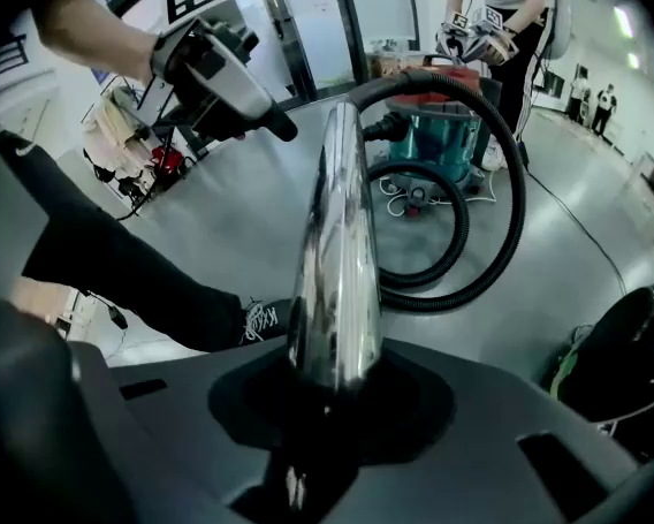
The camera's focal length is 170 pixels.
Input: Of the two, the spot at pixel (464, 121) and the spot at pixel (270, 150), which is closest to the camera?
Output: the spot at pixel (464, 121)
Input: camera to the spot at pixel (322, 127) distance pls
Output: around 48.4 inches
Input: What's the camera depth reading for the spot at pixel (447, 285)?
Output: around 17.2 inches
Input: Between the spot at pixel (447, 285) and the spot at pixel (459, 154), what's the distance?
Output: around 15.7 inches
